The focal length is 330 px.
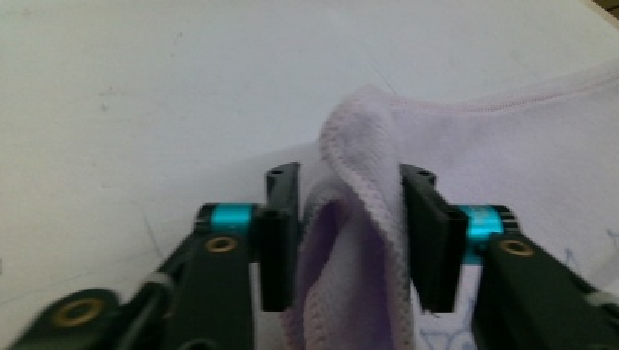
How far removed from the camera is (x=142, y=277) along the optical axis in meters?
0.11

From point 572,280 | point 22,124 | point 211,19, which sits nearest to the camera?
point 572,280

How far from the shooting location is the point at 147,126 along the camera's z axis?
0.477ft

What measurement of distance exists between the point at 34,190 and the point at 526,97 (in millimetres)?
281

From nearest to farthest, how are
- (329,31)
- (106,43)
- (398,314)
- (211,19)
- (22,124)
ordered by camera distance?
(398,314) → (22,124) → (106,43) → (211,19) → (329,31)

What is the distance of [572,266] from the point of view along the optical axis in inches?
6.19

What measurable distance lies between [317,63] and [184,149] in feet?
0.31

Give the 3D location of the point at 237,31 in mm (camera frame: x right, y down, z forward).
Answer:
(-42, -84, 195)

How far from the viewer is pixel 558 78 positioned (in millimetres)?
255

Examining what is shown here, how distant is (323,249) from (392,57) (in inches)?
6.42

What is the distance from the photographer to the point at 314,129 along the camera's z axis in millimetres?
167

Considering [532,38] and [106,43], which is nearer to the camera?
[106,43]

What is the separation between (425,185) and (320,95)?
10.4cm

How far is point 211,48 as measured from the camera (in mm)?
182

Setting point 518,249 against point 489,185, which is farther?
point 489,185

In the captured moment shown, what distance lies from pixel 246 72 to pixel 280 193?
0.11m

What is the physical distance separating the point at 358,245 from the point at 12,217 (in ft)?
0.38

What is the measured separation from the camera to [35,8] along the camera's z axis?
0.17 m

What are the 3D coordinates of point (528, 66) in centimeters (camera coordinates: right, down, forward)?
(17.0, -8.5, 25.4)

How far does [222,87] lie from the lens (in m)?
0.17

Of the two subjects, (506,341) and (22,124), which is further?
(22,124)

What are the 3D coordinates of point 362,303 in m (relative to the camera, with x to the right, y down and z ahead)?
(0.014, 0.035, 0.089)

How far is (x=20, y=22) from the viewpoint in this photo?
16.1 centimetres
